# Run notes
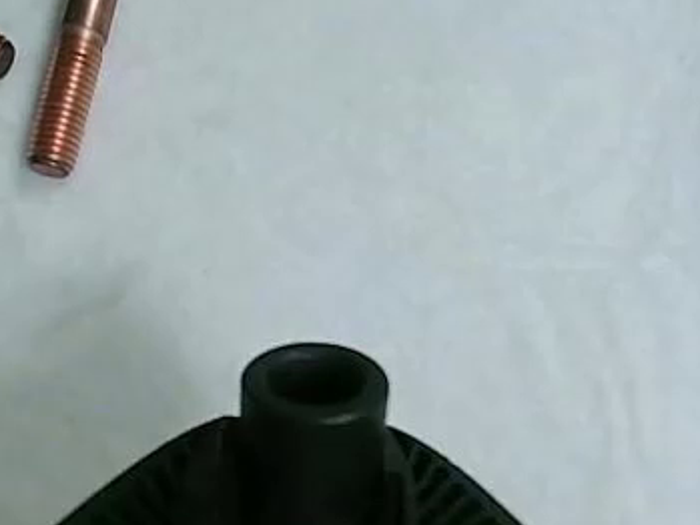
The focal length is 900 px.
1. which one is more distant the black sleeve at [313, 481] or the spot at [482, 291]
the spot at [482, 291]
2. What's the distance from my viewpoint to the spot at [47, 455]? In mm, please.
168 millimetres
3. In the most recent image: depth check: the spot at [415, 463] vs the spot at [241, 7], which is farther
the spot at [241, 7]
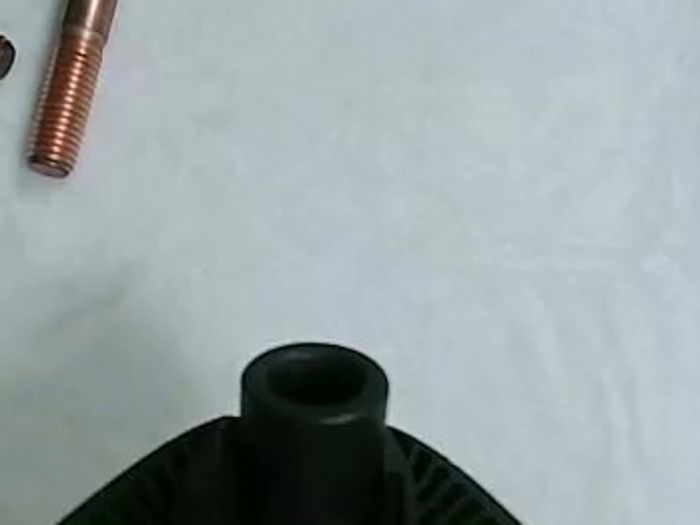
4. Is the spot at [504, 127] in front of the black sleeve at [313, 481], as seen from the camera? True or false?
false
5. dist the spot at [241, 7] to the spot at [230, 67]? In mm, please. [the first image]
15 millimetres
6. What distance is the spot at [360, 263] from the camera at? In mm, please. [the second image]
186 millimetres
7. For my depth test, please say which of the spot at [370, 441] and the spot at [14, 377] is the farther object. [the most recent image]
the spot at [14, 377]
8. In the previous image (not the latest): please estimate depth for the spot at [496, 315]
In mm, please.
186 millimetres
